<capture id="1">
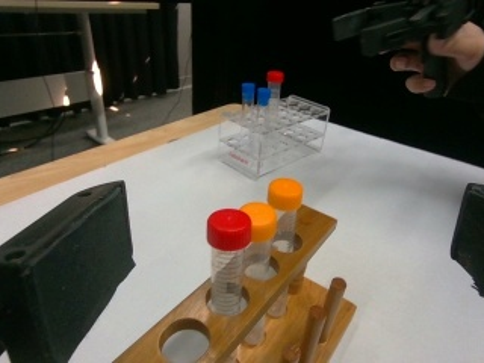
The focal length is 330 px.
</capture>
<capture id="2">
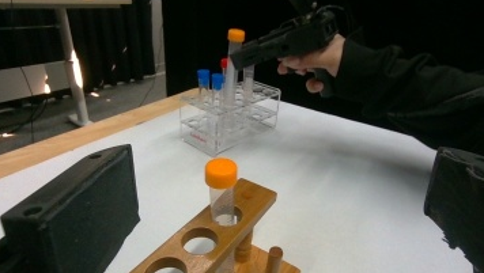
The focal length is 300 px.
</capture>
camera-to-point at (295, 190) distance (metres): 0.38
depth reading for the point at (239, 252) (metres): 0.25
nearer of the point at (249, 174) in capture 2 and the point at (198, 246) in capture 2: point at (198, 246) in capture 2
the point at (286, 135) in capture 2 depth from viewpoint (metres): 0.52
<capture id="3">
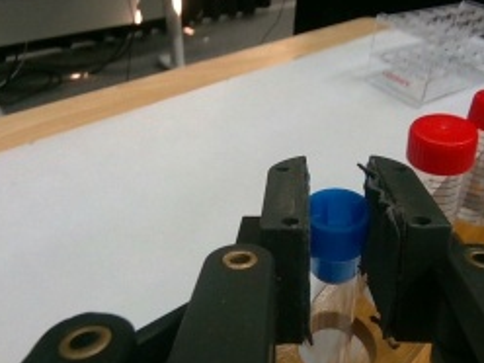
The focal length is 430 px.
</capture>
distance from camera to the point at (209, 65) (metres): 0.54
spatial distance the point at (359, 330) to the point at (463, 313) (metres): 0.06
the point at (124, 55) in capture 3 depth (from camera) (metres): 2.09
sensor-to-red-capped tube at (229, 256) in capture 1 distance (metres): 0.15
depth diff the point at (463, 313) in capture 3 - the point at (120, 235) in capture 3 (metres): -0.22
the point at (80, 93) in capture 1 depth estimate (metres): 1.73
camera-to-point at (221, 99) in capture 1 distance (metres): 1.64
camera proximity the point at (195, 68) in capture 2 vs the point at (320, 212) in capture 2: point at (320, 212) in capture 2
